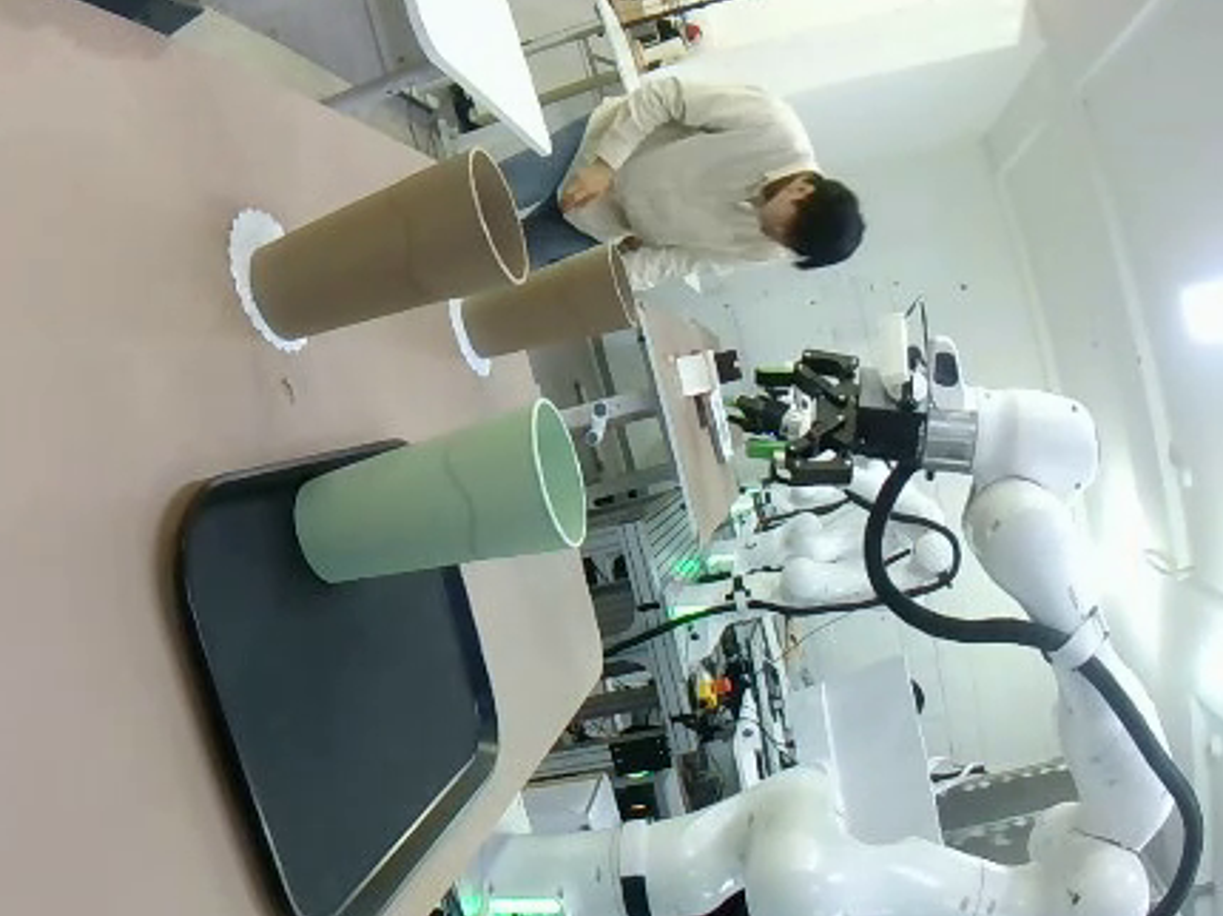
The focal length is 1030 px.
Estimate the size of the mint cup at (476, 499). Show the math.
Actual span ≈ 17.3 cm
Endpoints: (304, 559), (579, 465)
Span in the image = √((579 - 304)² + (559 - 465)²) = 291 px
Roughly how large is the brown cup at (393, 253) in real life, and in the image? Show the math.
Actual span ≈ 17.1 cm
Endpoints: (257, 305), (515, 208)
Span in the image = √((515 - 257)² + (305 - 208)²) = 276 px
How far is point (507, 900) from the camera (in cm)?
106.0
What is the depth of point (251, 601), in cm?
54.8
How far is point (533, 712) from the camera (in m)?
0.936
